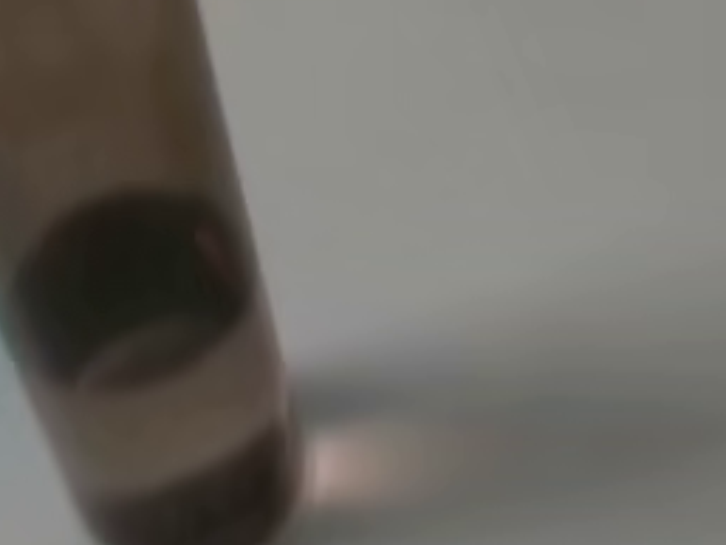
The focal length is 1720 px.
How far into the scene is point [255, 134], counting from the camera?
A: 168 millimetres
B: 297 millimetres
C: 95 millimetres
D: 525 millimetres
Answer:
D: 525 millimetres
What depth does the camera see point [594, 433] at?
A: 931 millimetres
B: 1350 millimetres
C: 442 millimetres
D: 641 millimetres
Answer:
C: 442 millimetres
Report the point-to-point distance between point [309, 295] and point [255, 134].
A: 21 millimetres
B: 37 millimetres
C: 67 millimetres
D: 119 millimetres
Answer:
C: 67 millimetres
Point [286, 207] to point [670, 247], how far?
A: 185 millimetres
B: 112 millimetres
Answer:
B: 112 millimetres
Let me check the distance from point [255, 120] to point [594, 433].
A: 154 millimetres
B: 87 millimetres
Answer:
A: 154 millimetres
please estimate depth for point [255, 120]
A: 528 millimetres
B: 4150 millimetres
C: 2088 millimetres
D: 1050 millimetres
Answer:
A: 528 millimetres
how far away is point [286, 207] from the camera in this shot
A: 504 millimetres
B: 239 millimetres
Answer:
A: 504 millimetres
